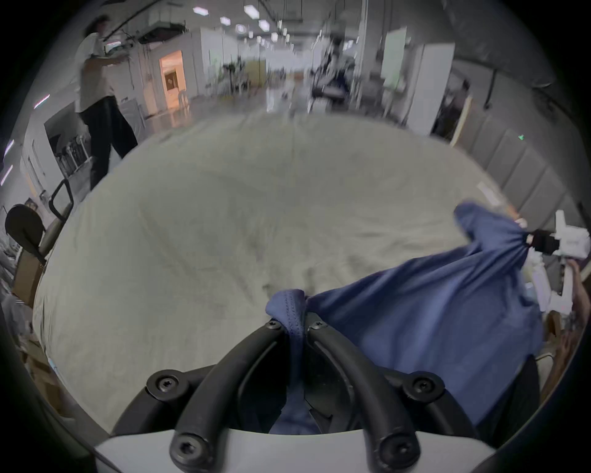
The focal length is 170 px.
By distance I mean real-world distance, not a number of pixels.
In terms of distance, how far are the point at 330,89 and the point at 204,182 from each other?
3866 mm

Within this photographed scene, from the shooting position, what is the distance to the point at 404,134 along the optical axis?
669mm

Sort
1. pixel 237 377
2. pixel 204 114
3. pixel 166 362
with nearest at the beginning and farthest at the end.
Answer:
pixel 237 377
pixel 166 362
pixel 204 114

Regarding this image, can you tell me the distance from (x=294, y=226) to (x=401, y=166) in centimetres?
40.5

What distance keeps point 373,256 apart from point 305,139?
41.6 cm

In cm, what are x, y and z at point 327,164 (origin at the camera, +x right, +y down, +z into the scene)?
(7.6, -17.4, 39.0)

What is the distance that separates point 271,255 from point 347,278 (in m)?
0.106

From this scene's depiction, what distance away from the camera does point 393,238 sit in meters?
0.265

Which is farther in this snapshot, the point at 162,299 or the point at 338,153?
the point at 338,153

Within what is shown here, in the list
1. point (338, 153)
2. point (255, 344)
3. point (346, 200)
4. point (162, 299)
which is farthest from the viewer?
point (338, 153)

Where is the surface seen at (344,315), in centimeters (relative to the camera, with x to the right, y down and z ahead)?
(4.9, 7.8, 16.1)

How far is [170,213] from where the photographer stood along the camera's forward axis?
27.7 cm

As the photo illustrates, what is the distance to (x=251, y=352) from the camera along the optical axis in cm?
6.4

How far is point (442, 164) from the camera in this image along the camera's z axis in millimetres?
511

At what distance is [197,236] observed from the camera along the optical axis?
249 mm

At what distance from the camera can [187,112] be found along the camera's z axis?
10.214 ft

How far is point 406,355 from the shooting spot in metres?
0.139

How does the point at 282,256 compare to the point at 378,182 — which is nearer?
the point at 282,256

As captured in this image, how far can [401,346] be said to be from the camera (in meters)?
0.146

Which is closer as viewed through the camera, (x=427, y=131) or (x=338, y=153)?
(x=338, y=153)

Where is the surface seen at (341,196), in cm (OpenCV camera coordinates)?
(8.6, -7.7, 31.9)

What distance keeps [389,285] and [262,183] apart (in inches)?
11.19

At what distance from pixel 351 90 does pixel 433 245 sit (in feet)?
16.145
